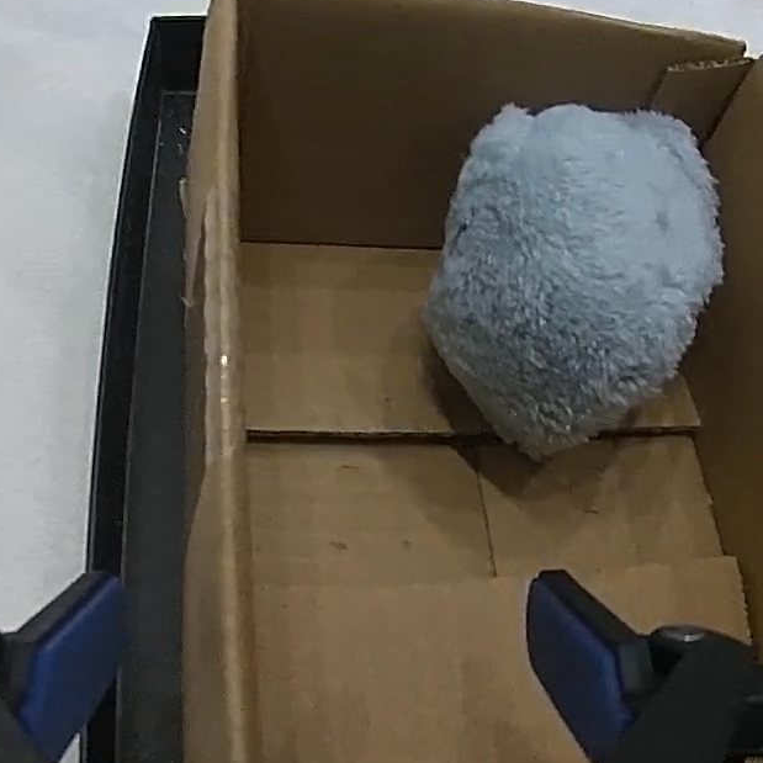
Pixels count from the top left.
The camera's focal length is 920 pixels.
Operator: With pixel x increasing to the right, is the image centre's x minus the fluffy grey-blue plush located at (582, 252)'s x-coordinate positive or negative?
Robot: Negative
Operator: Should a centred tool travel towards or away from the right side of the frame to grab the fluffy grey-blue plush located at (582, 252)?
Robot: Towards
